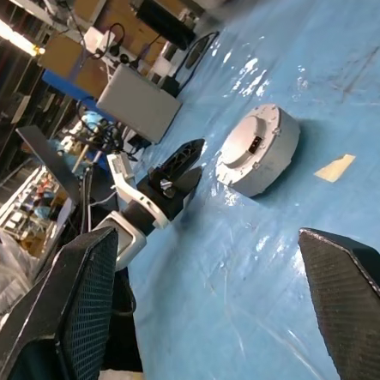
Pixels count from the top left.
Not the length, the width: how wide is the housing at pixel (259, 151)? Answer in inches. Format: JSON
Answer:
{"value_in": 3.1}
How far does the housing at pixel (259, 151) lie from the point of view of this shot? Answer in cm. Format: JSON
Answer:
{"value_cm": 28.6}
